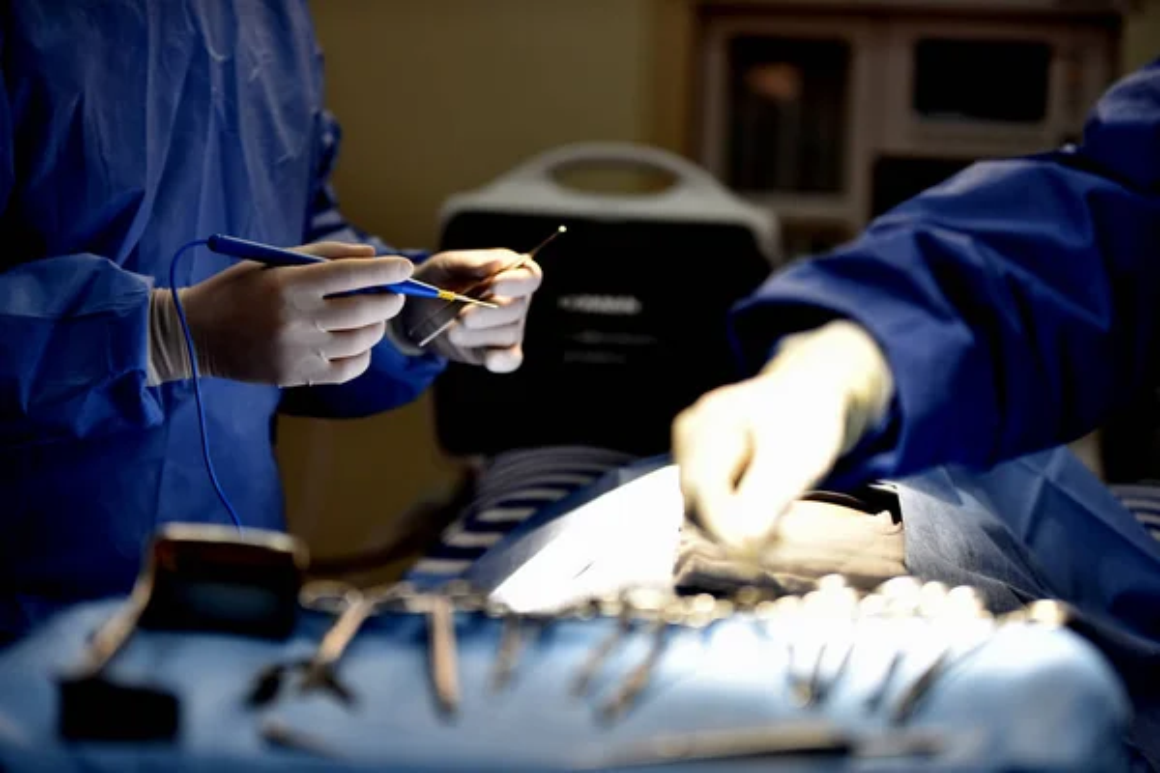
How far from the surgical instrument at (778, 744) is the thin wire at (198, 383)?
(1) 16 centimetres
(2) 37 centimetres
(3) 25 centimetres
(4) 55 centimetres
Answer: 4
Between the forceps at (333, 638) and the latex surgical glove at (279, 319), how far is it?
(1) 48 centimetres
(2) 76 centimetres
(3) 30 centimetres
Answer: 3
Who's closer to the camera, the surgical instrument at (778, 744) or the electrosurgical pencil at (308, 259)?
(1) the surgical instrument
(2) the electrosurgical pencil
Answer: 1
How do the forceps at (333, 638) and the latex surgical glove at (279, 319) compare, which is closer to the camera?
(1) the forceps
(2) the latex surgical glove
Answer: 1
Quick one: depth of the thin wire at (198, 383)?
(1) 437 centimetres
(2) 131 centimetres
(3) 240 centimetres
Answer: 2
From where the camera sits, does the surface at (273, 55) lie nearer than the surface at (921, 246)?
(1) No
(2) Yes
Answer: 1
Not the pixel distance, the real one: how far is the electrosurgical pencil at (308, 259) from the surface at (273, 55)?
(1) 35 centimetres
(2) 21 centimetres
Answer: 1
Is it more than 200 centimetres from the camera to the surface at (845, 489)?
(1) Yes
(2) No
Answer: 2
